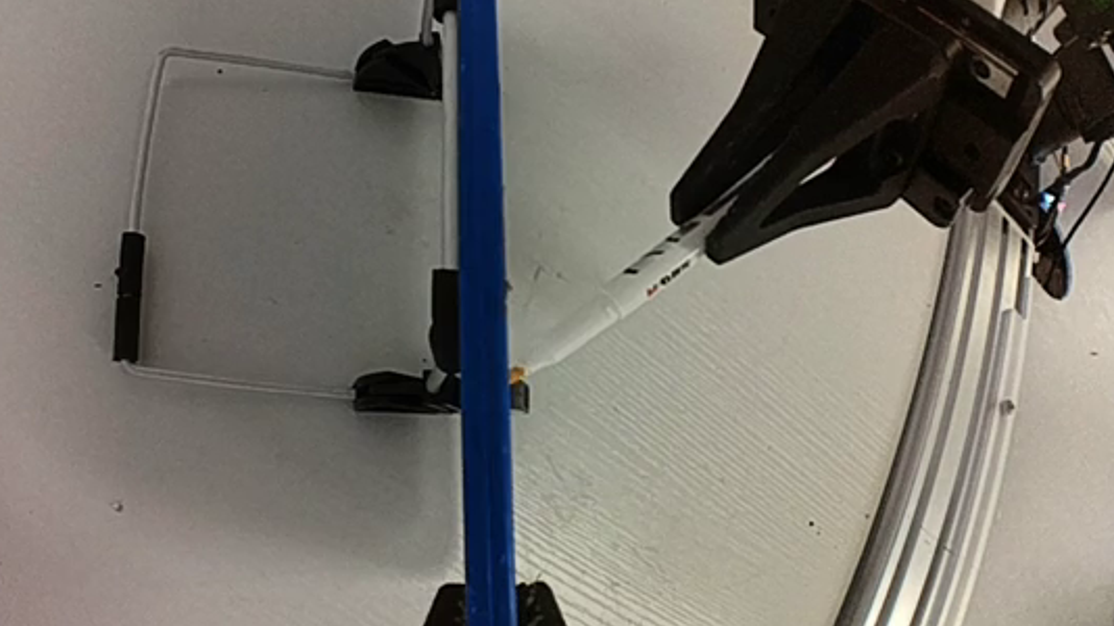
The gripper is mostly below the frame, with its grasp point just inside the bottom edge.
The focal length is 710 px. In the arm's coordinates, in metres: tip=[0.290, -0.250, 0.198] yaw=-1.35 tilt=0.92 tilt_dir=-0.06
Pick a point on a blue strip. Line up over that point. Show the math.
Blue strip: pixel (485, 362)
Where the gripper would land: (343, 564)
Offset right in the picture ≈ -0.010 m (as if seen from straight overhead; perspective puts the point's pixel right of the landing spot)
Offset up in the picture ≈ 0.031 m
Picture right, in the arm's axes = (cos(yaw), sin(yaw)) = (cos(-1.35), sin(-1.35)) = (0.219, -0.976)
Picture up, in the arm's axes = (-sin(yaw), cos(yaw)) = (0.976, 0.219)
Move = offset right × picture right + offset up × picture up = -0.010 × (0.219, -0.976) + 0.031 × (0.976, 0.219) = (0.028, 0.017) m
Goal = tip + move = (0.290, -0.250) + (0.028, 0.017) = (0.318, -0.233) m
Length of the move = √(0.028² + 0.017²) = 0.033 m
Lined up already (within 0.02 m)? 0.033 ≥ 0.02, so no
